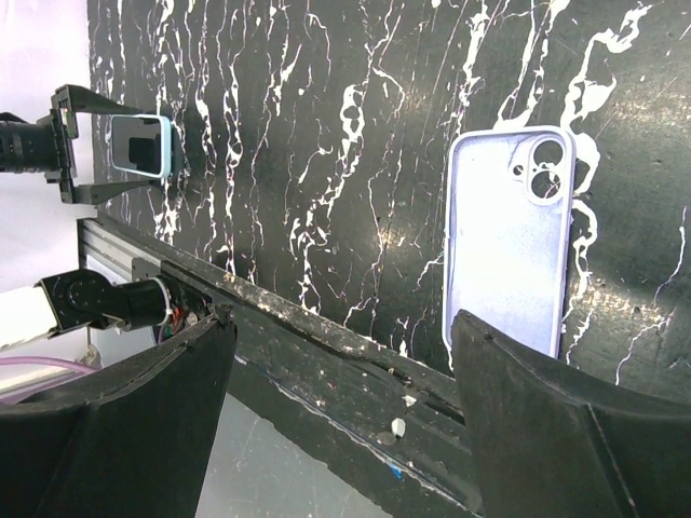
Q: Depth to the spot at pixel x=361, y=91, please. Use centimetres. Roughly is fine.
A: 33
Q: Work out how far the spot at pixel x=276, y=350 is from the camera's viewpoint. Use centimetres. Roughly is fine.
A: 45
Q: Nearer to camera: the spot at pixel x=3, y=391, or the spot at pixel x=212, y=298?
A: spot at pixel x=212, y=298
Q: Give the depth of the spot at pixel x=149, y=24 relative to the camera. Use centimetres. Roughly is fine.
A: 52
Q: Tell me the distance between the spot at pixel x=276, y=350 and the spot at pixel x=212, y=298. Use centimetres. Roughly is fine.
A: 12
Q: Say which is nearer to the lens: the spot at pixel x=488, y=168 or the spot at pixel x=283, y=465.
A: spot at pixel x=488, y=168
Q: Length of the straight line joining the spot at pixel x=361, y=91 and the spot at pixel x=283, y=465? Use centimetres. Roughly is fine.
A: 39
